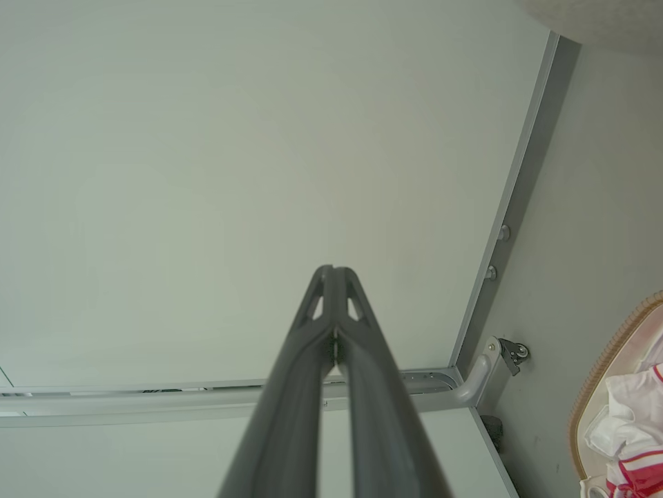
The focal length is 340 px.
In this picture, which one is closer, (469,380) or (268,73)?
(268,73)

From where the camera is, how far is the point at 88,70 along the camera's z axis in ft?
1.627

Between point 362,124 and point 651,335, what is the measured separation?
483 mm

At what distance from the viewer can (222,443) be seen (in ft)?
2.306

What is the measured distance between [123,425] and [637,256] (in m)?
0.996

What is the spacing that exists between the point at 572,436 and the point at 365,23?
64.7 centimetres

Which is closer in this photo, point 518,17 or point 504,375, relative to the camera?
point 518,17

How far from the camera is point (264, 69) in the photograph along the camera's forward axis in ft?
1.752

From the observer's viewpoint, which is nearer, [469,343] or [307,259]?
[307,259]

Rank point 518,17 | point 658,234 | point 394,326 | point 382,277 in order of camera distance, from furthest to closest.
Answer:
point 394,326, point 382,277, point 518,17, point 658,234

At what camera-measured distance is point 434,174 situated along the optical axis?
65.2cm

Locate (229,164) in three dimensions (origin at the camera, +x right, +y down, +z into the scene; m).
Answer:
(-0.183, -0.151, 0.602)

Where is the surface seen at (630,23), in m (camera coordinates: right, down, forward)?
(0.192, -0.145, 0.209)

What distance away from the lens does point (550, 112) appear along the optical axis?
2.124 feet

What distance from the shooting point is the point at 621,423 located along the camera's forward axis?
37.9 cm

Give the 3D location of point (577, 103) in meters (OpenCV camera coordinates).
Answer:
(0.433, -0.256, 0.588)

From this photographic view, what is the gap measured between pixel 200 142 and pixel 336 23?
0.293 meters

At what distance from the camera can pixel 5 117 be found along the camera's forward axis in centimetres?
50.4

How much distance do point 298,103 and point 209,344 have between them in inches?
22.67

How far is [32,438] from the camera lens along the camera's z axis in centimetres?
66.1

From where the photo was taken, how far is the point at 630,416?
374mm

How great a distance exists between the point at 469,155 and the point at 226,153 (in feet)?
1.470

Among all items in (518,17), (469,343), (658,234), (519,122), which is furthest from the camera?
(469,343)
